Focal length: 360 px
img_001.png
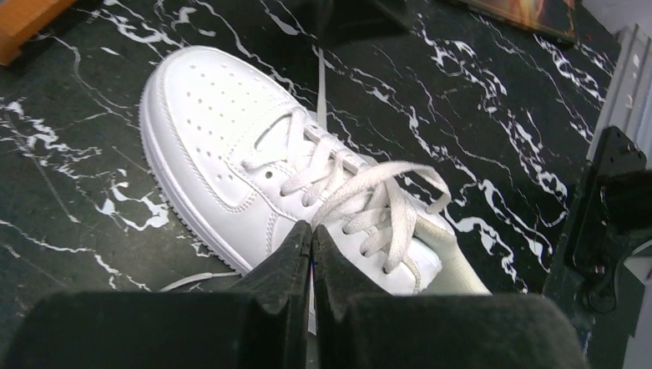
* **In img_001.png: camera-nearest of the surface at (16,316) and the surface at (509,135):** The surface at (16,316).
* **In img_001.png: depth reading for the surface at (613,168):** 42.1 centimeters.
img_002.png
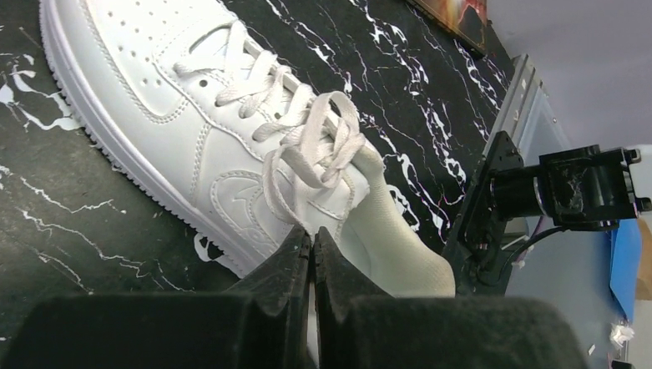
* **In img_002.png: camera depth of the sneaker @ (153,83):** 17.8 centimeters.
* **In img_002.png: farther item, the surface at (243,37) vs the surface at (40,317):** The surface at (243,37).
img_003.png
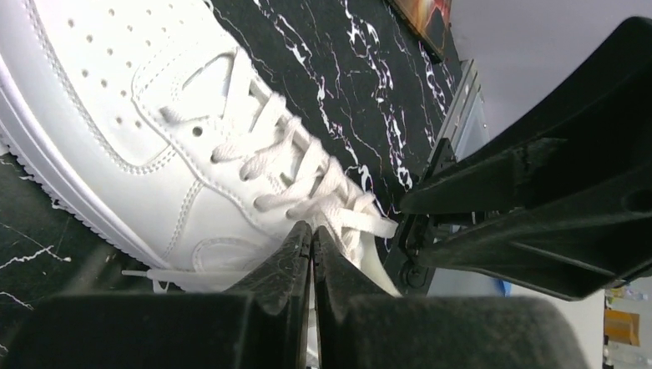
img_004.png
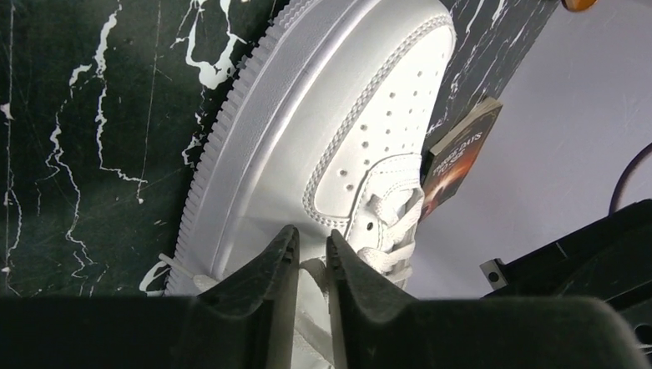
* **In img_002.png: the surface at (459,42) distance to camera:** 48.6 centimeters.
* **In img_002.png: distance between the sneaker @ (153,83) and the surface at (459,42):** 42.9 centimeters.
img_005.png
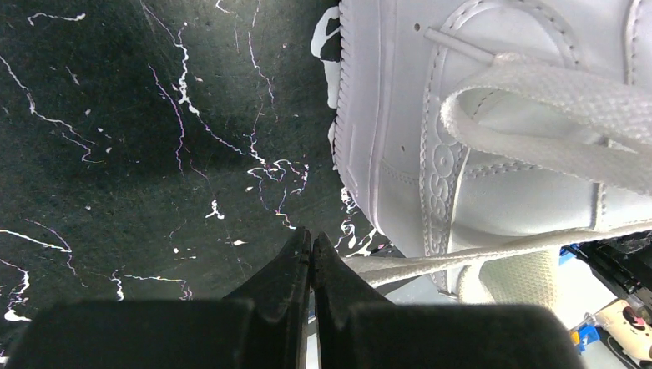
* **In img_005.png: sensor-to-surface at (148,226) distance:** 16.2 centimeters.
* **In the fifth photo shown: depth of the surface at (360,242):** 28.3 centimeters.
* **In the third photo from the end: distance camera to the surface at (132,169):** 14.2 centimeters.
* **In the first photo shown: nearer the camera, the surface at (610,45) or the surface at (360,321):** The surface at (360,321).
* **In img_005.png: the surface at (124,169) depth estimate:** 13.5 centimeters.
